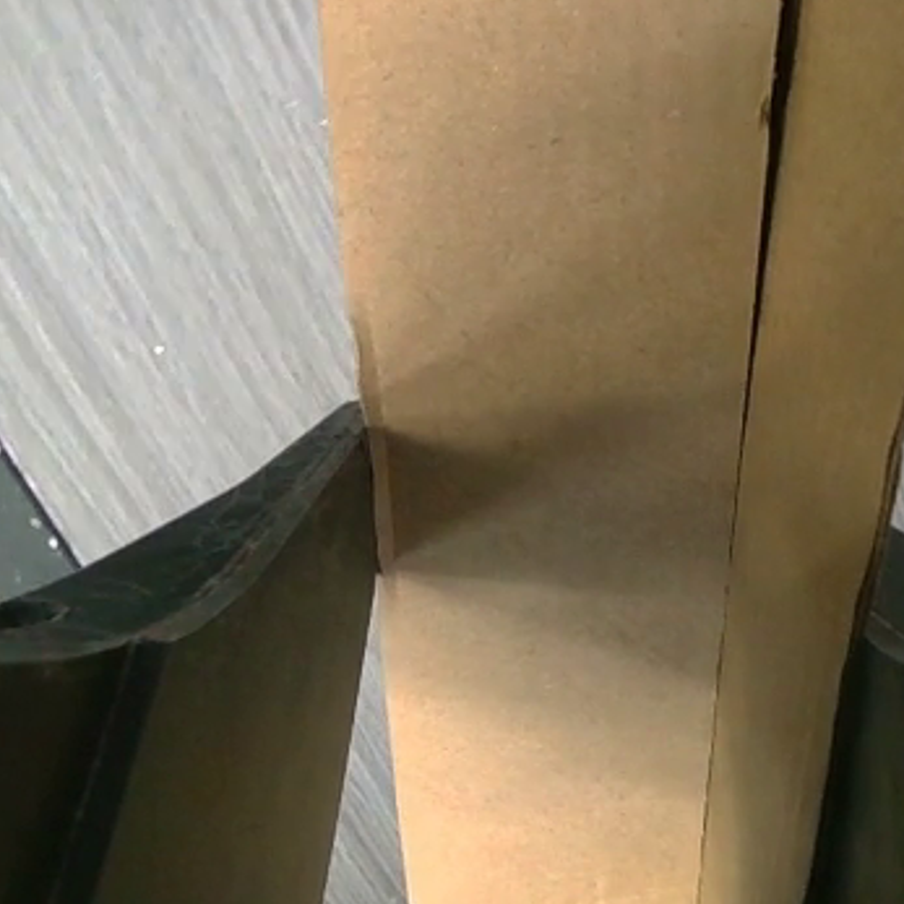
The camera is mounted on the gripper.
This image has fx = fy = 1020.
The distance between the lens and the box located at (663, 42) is 10.5 cm.
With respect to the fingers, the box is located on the right.
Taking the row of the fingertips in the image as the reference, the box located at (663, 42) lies above it.
